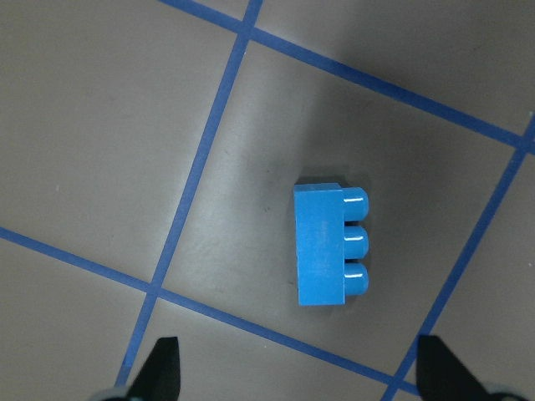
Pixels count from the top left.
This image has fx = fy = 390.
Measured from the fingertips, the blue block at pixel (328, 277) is 15.3 cm away.
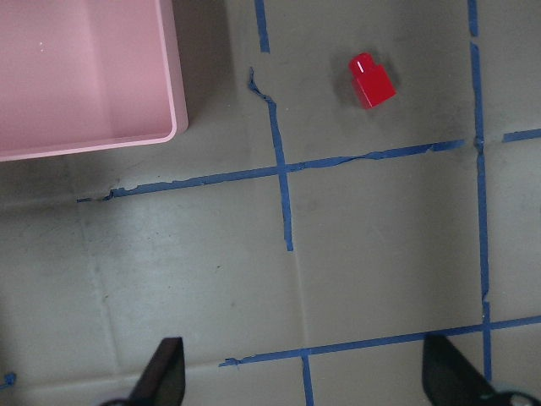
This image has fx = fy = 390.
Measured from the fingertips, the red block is 33.7 cm away.
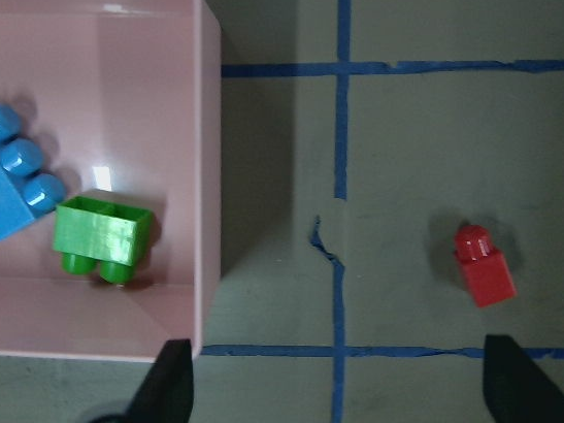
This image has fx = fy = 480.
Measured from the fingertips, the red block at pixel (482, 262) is 23.8 cm away.
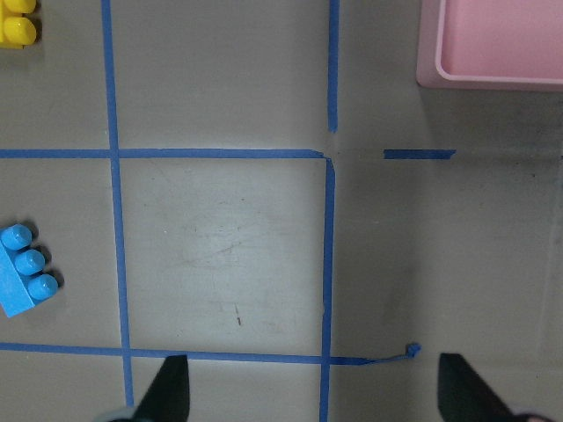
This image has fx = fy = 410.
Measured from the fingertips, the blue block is 42.4 cm away.
